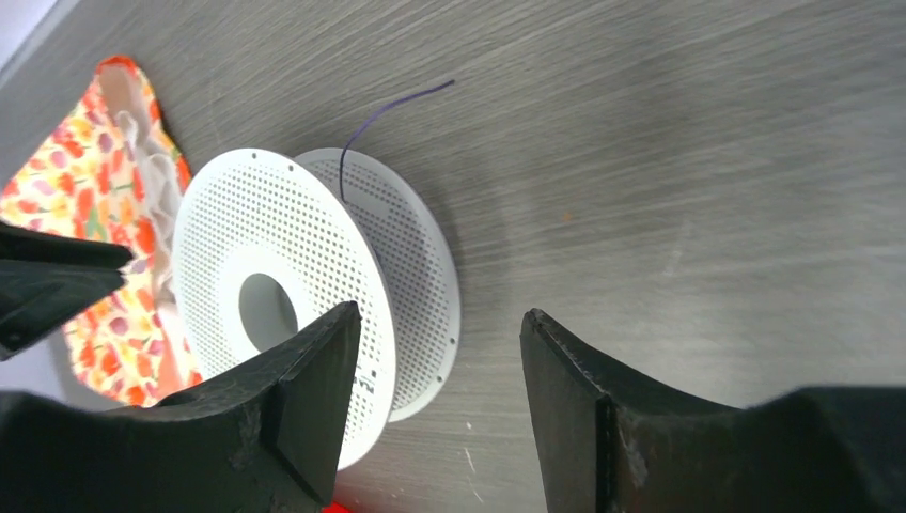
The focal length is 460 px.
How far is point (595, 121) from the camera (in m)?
0.220
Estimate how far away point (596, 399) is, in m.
0.076
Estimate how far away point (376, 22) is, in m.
0.273
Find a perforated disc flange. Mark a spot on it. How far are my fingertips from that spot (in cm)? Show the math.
Where the fingertips would meet: at (438, 318), depth ≈ 14.9 cm
Perforated disc flange: at (391, 214), depth ≈ 29.3 cm
Ahead = object depth − fingertip depth = 29.3 − 14.9 = 14.4 cm
Right of the fingertips ≈ -3.2 cm
Down from the fingertips ≈ -4.8 cm
Distance = √(ahead² + right² + down²) = √(14.4² + (-3.2)² + (-4.8)²) = 15.5 cm
